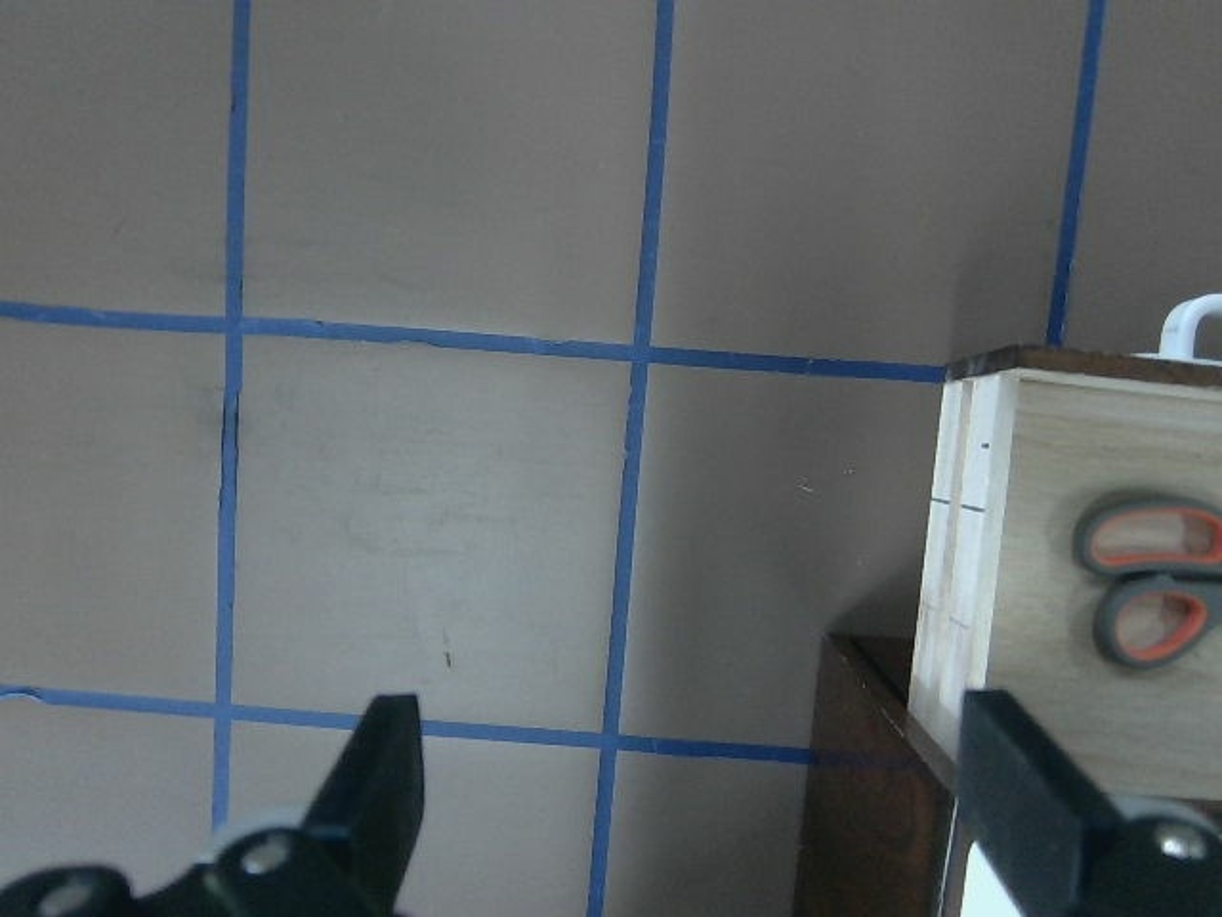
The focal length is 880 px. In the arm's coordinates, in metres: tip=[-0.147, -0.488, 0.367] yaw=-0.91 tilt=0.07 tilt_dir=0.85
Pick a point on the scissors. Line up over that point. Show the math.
Scissors: at (1156, 545)
Spot straight below the gripper: (646, 536)
Offset right in the image ≈ 0.228 m
Offset up in the image ≈ 0.010 m
Image right, in the arm's axes = (cos(yaw), sin(yaw)) = (cos(-0.91), sin(-0.91)) = (0.614, -0.790)
Image up, in the arm's axes = (-sin(yaw), cos(yaw)) = (0.790, 0.614)
Move = offset right × image right + offset up × image up = 0.228 × (0.614, -0.790) + 0.010 × (0.790, 0.614) = (0.148, -0.174) m
New position = tip + move = (-0.147, -0.488) + (0.148, -0.174) = (0.001, -0.662) m
Distance to move = √(0.148² + (-0.174)²) = 0.228 m
Lined up to begin with (within 0.02 m)? 0.228 ≥ 0.02, so no
